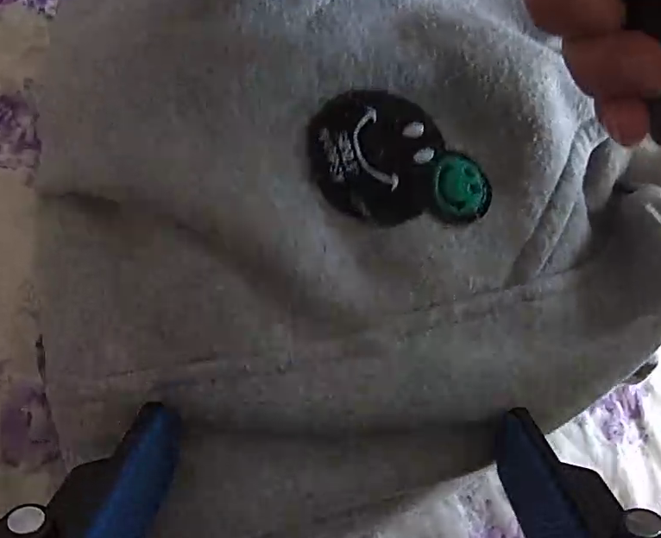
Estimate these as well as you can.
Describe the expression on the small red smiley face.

It's green, not red, and smiling.

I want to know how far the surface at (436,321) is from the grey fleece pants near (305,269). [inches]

1.3 inches

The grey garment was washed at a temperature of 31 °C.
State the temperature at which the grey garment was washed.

The grey garment was washed at 31 °C.

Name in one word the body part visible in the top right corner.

Hand

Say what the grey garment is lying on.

A white cloth with purple patterns

